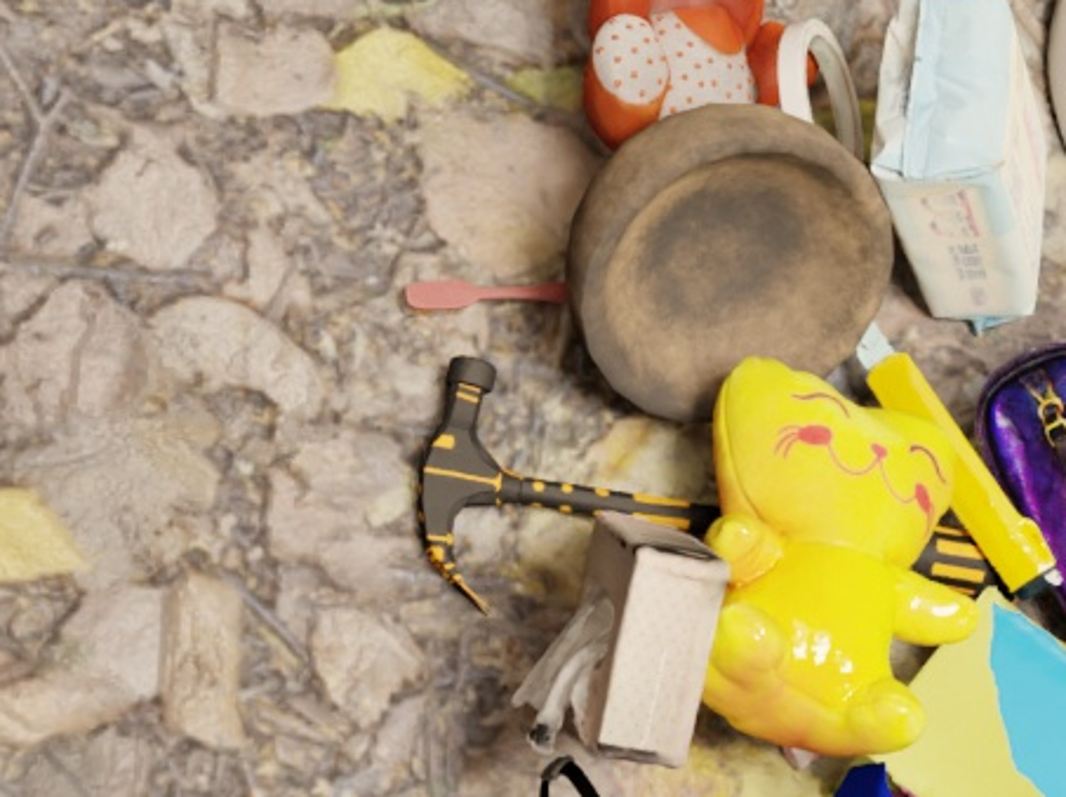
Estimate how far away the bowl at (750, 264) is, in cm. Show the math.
Edges: (566, 262), (895, 262)
Actual size parallel to the image plane ~ 16.2 cm
Apparent size = 895 - 566 = 329 px
Focal length ~ 2160 px
Depth = focal length * actual size / apparent size = 2160 * 16.2 / 329 = 106.4 cm
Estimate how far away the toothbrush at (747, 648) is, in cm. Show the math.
Edges: (728, 520), (756, 740)
Actual size parallel to the image plane ~ 10.9 cm
Apparent size = sqrt((756 - 728)**2 + (740 - 520)**2) = 222 px
Depth = focal length * actual size / apparent size = 2160 * 10.9 / 222 = 106.1 cm
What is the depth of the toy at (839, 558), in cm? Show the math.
Edges: (819, 379), (819, 756)
Actual size parallel to the image plane ~ 17.8 cm
Apparent size = 756 - 379 = 377 px
Depth = focal length * actual size / apparent size = 2160 * 17.8 / 377 = 102.0 cm
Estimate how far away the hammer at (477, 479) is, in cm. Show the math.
Edges: (419, 532), (1034, 524)
Actual size parallel to the image plane ~ 30.8 cm
Apparent size = sqrt((1034 - 419)**2 + (532 - 524)**2) = 615 px
Depth = focal length * actual size / apparent size = 2160 * 30.8 / 615 = 108.2 cm
